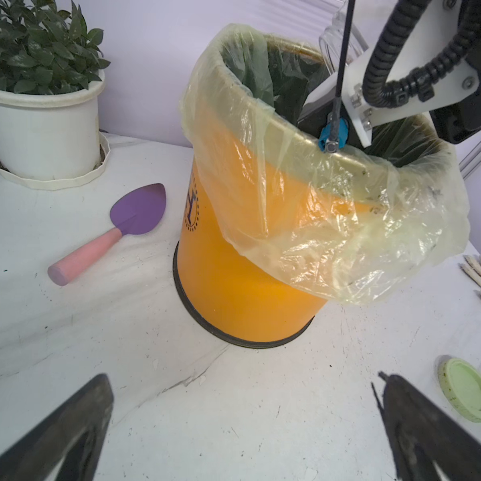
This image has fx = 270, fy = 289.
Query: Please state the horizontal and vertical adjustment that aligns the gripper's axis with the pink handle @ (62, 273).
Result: left by 21.1 cm and down by 8.1 cm
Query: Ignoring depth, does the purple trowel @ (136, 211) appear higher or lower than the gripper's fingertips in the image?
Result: higher
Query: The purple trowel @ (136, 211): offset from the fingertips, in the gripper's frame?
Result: left by 17.8 cm, down by 6.7 cm and forward by 32.8 cm
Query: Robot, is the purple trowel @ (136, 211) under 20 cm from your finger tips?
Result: no
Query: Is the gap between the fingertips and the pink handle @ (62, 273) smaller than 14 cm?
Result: no
